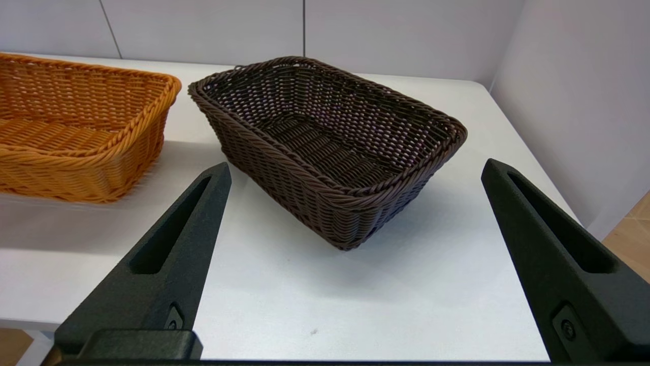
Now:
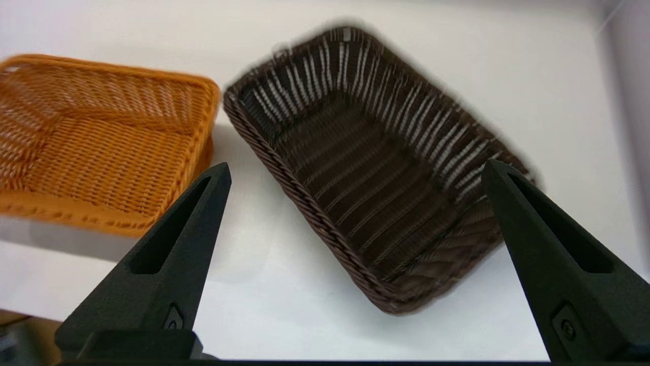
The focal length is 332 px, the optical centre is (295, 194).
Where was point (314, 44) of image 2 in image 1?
[268, 64]
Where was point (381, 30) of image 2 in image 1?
hidden
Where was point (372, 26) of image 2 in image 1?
hidden
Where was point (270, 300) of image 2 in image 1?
[233, 274]
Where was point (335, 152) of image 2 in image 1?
[293, 153]
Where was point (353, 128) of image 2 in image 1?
[308, 137]
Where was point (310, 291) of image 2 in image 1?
[278, 264]
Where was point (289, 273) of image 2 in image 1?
[253, 248]
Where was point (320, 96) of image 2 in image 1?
[274, 114]
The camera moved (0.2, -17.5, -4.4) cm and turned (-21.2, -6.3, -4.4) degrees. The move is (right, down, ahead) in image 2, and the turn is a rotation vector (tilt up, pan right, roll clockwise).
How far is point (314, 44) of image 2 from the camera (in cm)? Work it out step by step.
In image 1: (268, 64)
Lens distortion: small
Corrected for the turn = (268, 64) rotated by (21.2, 6.3, 4.4) degrees = (321, -111)
Parallax in y = -111 - 44 = -155 px
Pixels from centre = -111 - 194 = -305 px
Depth = (focal length * move down - pixels from centre * move ahead) / parallax = (332 * (-17.5) - (-305) * (-4.4)) / (-155) = (-5810 - 1342) / (-155) = -7152 / (-155) = 46.1 cm
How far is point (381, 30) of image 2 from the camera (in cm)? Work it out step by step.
In image 1: hidden, so can't triangulate
Estimated depth ~ 61.6 cm
